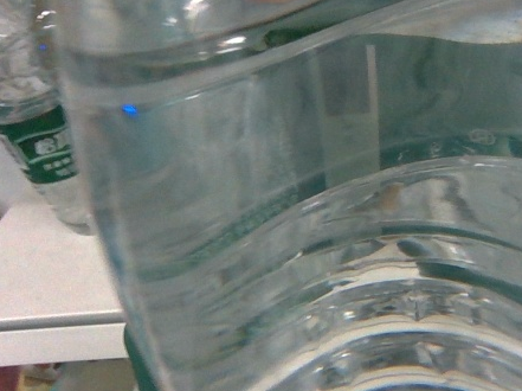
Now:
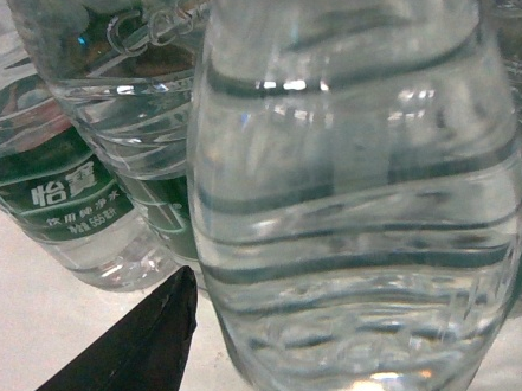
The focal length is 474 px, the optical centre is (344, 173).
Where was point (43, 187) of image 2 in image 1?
[42, 141]
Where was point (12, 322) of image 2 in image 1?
[21, 260]
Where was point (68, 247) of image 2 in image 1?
[55, 188]
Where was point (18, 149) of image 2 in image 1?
[30, 117]
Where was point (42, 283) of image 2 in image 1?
[41, 239]
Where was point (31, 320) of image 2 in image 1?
[33, 257]
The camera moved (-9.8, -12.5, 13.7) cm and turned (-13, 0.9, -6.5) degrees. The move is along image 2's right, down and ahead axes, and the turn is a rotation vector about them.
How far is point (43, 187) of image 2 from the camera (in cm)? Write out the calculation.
In image 1: (42, 141)
Lens distortion: small
Without the rotation = (42, 141) rotated by (13, -0.9, 6.5) degrees = (28, -9)
Parallax in y = -9 - 187 = -196 px
Pixels from centre = -9 - 173 = -182 px
Depth = (focal length * move down - pixels from centre * move ahead) / parallax = (474 * (-12.5) - (-182) * 13.7) / (-196) = (-5925 - (-2493.4)) / (-196) = -3431.6 / (-196) = 17.5 cm
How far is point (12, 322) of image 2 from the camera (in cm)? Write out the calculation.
In image 1: (21, 260)
Lens distortion: small
Without the rotation = (21, 260) rotated by (13, -0.9, 6.5) degrees = (11, 114)
Parallax in y = 114 - 322 = -208 px
Pixels from centre = 114 - 173 = -59 px
Depth = (focal length * move down - pixels from centre * move ahead) / parallax = (474 * (-12.5) - (-59) * 13.7) / (-208) = (-5925 - (-808.3)) / (-208) = -5116.7 / (-208) = 24.6 cm
